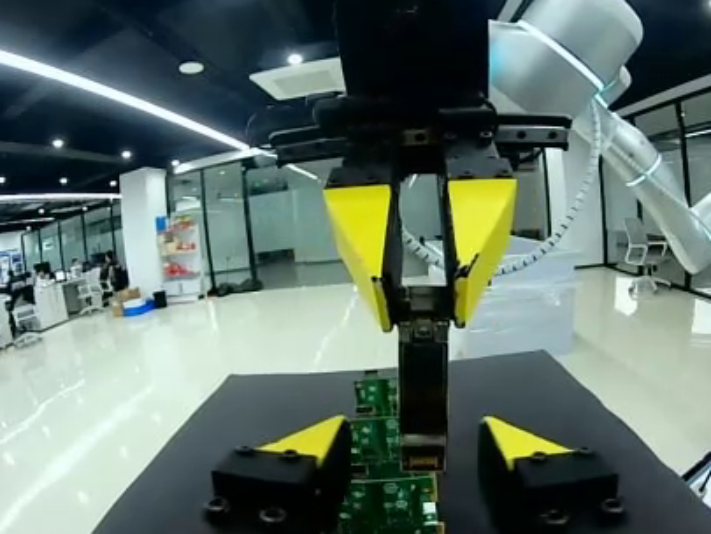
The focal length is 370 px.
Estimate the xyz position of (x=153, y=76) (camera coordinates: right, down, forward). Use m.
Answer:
(-2.134, -1.896, 2.981)

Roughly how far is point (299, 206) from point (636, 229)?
5.033 meters

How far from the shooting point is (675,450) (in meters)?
1.007

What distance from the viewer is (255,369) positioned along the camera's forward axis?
274.7 centimetres

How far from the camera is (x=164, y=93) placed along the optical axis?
343.3 cm

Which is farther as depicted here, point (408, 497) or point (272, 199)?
point (272, 199)

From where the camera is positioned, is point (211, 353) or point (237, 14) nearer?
point (237, 14)

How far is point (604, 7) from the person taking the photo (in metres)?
0.198

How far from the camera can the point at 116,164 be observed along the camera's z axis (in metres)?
5.398

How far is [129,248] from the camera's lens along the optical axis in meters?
5.646

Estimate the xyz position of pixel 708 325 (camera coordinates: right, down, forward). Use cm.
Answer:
(309.8, 50.2, 213.4)

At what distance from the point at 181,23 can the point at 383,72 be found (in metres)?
3.172

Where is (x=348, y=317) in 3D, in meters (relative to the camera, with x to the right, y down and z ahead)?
(-0.081, 0.533, 3.950)

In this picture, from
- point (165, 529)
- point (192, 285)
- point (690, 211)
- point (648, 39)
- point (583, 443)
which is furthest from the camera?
point (192, 285)

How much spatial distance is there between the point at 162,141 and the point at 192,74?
2.269m

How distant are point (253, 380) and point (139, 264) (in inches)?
241.07

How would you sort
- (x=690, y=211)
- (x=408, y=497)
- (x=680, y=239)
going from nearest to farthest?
(x=408, y=497) → (x=690, y=211) → (x=680, y=239)

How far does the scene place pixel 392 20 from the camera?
13.5 cm

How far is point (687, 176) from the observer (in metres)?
2.908

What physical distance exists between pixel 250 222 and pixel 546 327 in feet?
15.875

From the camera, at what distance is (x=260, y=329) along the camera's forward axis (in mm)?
3819

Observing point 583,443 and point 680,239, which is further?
point 680,239

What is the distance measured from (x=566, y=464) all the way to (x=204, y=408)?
2.203 feet
